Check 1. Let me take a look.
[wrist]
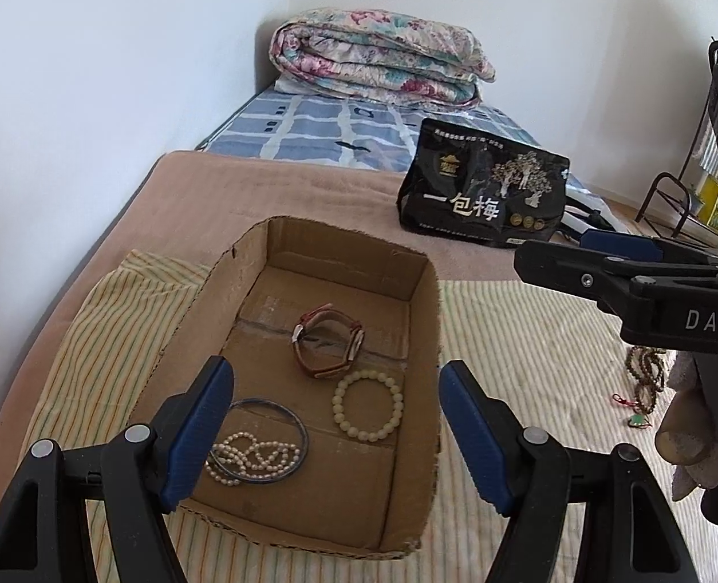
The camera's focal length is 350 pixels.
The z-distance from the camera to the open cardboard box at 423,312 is 0.302 m.
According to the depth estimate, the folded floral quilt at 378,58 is 0.942 m from the camera.
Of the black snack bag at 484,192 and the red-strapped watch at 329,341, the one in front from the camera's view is the red-strapped watch.
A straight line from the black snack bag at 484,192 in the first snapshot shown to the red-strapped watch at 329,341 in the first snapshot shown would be 0.292 m long.
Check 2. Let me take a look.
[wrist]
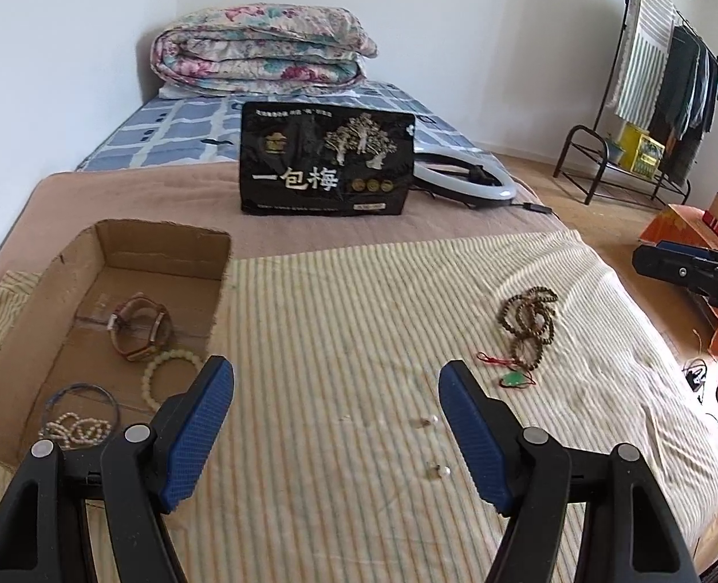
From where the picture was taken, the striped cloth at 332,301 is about 0.357 m away.
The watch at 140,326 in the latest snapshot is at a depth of 0.279 m.
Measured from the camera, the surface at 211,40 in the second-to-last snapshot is 0.554 m away.
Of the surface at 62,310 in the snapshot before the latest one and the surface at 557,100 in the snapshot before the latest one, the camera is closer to the surface at 62,310 in the snapshot before the latest one.
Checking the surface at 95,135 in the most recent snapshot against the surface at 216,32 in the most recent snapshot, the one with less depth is the surface at 95,135 in the most recent snapshot.
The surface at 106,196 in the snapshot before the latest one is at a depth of 0.362 m.
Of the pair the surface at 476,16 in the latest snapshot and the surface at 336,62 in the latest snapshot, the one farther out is the surface at 476,16 in the latest snapshot.
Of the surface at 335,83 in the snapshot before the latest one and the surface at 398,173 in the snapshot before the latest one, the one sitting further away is the surface at 335,83 in the snapshot before the latest one.
